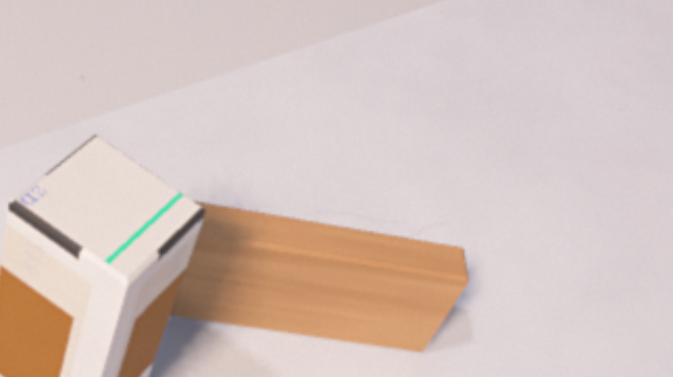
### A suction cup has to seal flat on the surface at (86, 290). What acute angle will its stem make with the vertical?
90°.

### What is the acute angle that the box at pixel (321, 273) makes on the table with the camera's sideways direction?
3°.

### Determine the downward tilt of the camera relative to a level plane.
44°.

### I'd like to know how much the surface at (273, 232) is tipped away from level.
0°.

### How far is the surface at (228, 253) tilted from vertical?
1°.

